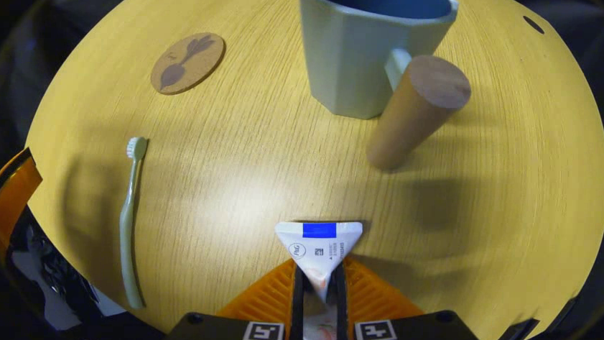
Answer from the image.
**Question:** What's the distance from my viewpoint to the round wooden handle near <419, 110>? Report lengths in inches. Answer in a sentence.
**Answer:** The camera is separated from the round wooden handle near <419, 110> by 2.4 inches.

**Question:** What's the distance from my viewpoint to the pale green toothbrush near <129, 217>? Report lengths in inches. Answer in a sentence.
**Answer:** The camera is separated from the pale green toothbrush near <129, 217> by 6.0 inches.

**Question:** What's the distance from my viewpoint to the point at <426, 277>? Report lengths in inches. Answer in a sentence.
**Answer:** The camera is separated from the point at <426, 277> by 5.2 inches.

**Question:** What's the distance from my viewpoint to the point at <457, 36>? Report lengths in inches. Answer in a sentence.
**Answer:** The camera is separated from the point at <457, 36> by 6.7 inches.

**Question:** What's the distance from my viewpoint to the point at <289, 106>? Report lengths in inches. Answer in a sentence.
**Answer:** The camera is separated from the point at <289, 106> by 6.5 inches.

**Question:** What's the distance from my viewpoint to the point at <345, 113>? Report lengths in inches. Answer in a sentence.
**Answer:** The camera is separated from the point at <345, 113> by 6.0 inches.

